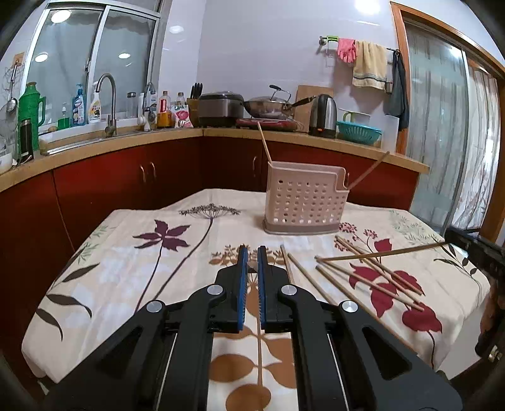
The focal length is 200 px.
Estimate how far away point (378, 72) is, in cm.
83.4
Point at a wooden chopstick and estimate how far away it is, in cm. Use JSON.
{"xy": [319, 268], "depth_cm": 31.3}
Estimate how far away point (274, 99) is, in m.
0.94
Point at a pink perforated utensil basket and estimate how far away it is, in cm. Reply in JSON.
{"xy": [305, 196], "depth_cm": 38.5}
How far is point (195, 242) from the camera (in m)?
0.37
